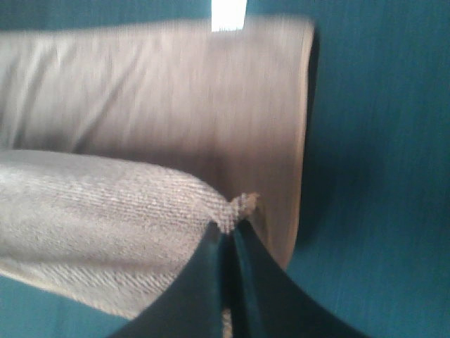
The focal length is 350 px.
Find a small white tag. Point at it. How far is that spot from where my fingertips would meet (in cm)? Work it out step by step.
Where the fingertips would meet: pixel (225, 248), depth ≈ 12.0 cm
Small white tag: pixel (229, 13), depth ≈ 25.6 cm
Forward = object depth − fingertip depth = 25.6 − 12.0 = 13.6 cm
Right of the fingertips ≈ 0.3 cm
Down from the fingertips ≈ -13.5 cm
Total distance = √(forward² + right² + down²) = √(13.6² + 0.3² + (-13.5)²) = 19.2 cm
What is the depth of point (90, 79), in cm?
31.2
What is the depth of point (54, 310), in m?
0.33
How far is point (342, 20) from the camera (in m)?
0.22
